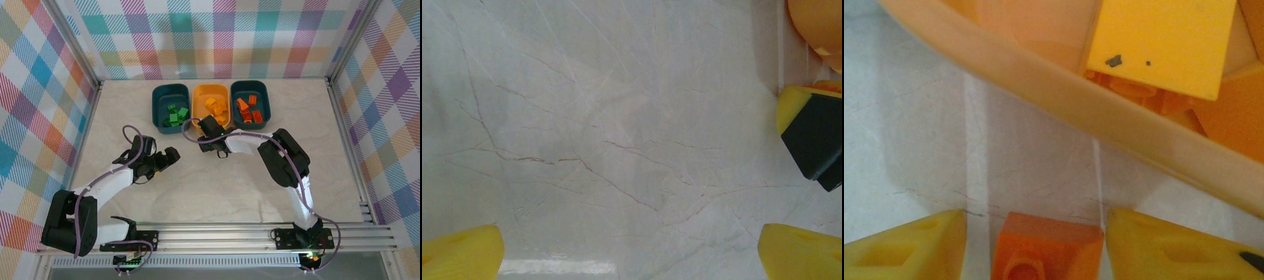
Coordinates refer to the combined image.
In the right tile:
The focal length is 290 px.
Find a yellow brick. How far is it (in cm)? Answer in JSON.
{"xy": [1163, 10], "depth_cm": 7.1}
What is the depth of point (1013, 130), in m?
0.101
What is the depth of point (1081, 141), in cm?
10.1
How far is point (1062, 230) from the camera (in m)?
0.087
